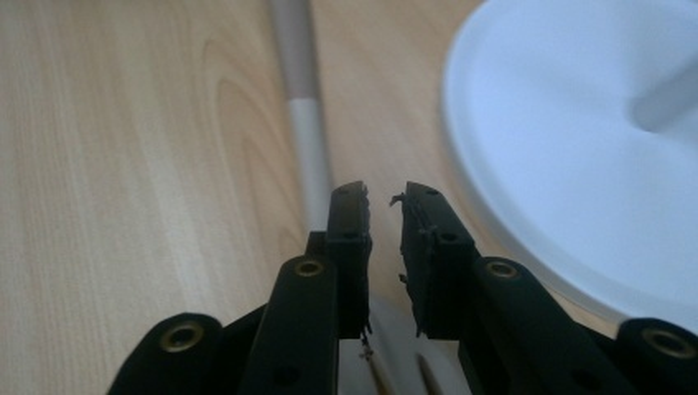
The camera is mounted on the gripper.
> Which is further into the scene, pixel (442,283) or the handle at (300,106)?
handle at (300,106)
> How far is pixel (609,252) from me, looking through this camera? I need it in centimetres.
15.3
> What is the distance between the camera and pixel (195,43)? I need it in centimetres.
19.3
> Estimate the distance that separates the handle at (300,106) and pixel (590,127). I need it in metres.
0.145
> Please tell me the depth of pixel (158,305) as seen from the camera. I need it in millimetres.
141
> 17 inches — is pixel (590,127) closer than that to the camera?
yes
